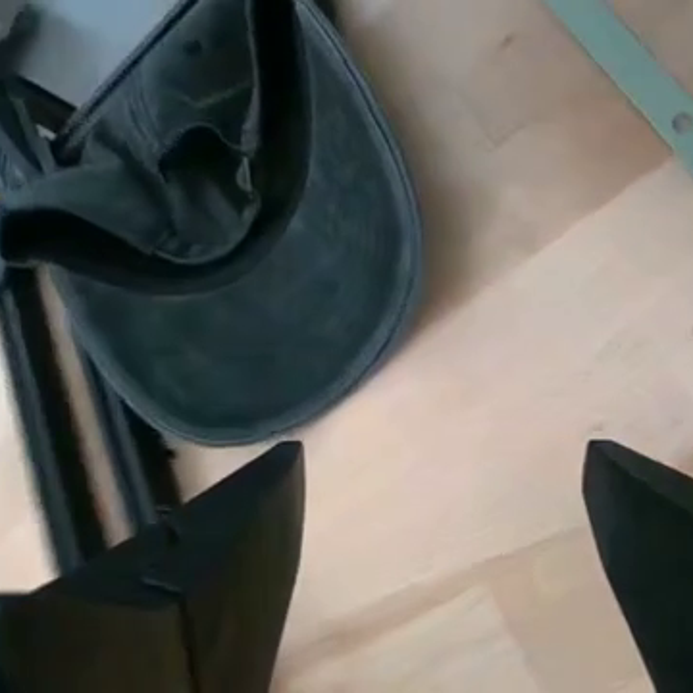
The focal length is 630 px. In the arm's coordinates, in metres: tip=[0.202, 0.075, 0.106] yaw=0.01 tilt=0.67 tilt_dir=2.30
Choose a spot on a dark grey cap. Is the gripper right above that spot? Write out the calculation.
Dark grey cap: pixel (245, 230)
Spot straight below the gripper: (577, 449)
Gap right in the image ≈ -0.137 m
Gap up in the image ≈ 0.096 m
Image right, in the arm's axes = (cos(yaw), sin(yaw)) = (cos(0.01), sin(0.01)) = (1.000, 0.010)
Image up, in the arm's axes = (-sin(yaw), cos(yaw)) = (-0.010, 1.000)
Move = gap right · image right + gap up · image up = -0.137 · (1.000, 0.010) + 0.096 · (-0.010, 1.000) = (-0.138, 0.095) m
Target = tip + move = (0.202, 0.075) + (-0.138, 0.095) = (0.064, 0.170) m
Distance to move = √((-0.138)² + 0.095²) = 0.168 m
Lined up (within 0.02 m)? 0.168 ≥ 0.02, so no
